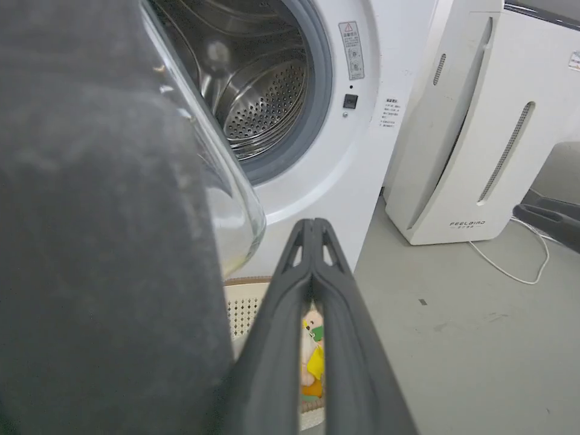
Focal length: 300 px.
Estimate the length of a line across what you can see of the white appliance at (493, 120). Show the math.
Real span: about 39.8 cm
Edges: (422, 91), (553, 145)
Apparent span = sqrt((553 - 422)^2 + (145 - 91)^2) = 142 px
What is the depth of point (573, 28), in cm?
65.7
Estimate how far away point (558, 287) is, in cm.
90.3
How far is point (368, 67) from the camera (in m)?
0.447
